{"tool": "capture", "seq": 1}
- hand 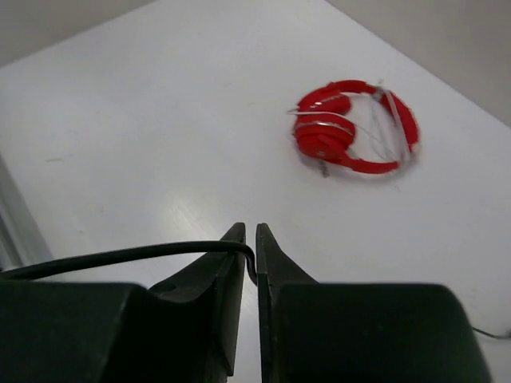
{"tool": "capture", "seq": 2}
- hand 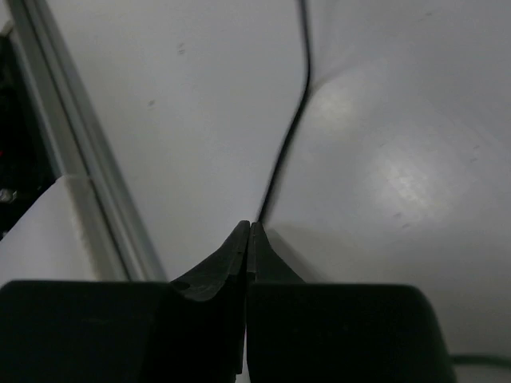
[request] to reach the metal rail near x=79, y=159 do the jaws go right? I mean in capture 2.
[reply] No
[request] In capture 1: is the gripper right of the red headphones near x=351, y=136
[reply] No
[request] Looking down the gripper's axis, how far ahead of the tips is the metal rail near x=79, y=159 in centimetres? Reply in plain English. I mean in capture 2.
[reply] Approx. 8.8 centimetres.
